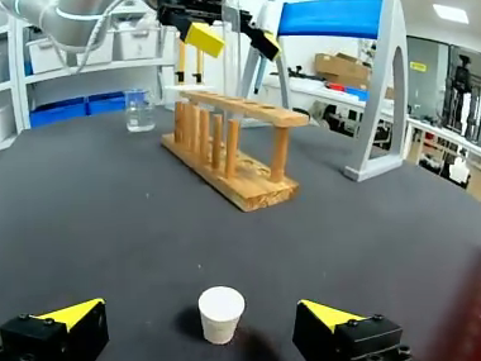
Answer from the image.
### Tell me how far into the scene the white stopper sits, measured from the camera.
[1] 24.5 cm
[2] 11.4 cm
2

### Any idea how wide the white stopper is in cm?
1.8 cm

